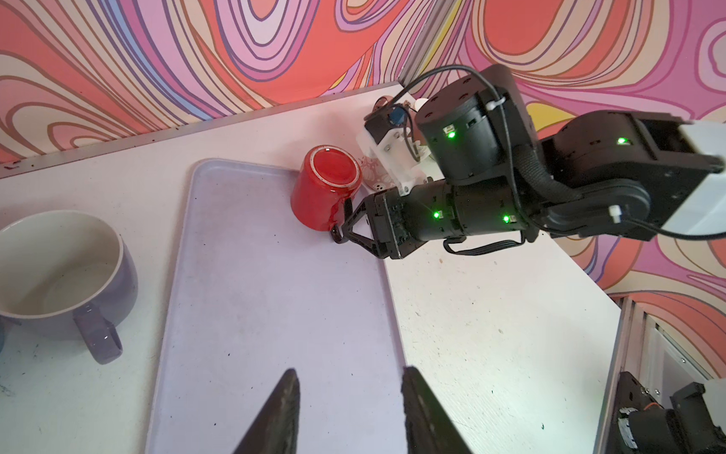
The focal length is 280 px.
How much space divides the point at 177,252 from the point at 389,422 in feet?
0.997

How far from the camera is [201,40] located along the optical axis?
1.260 ft

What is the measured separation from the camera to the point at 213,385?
0.920 feet

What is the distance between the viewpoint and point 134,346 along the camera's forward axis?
272 mm

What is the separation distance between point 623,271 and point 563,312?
0.237 m

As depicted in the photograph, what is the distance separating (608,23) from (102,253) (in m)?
0.820

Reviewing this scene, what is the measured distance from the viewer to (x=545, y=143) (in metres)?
0.249

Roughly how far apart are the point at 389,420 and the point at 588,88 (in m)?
0.662

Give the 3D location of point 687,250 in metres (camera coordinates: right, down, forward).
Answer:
(0.622, 0.041, 0.573)

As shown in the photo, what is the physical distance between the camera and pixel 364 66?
663 mm

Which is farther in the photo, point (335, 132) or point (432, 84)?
point (432, 84)

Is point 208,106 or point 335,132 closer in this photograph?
point 208,106

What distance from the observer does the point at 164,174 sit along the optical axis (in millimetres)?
375

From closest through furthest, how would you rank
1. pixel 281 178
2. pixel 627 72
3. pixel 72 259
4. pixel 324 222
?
1. pixel 72 259
2. pixel 324 222
3. pixel 281 178
4. pixel 627 72

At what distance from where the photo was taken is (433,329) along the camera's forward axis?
42.0cm

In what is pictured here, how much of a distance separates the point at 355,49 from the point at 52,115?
50.9 cm

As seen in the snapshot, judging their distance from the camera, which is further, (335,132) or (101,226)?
(335,132)

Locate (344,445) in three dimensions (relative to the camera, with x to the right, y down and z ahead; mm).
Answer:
(-20, 214, 300)

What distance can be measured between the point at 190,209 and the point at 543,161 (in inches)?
15.16

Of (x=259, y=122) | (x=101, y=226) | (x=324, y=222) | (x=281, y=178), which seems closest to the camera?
(x=101, y=226)

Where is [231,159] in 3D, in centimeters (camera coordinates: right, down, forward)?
(-19.7, -9.4, 41.5)

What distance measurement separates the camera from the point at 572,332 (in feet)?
1.748

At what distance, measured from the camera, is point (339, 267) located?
1.327ft
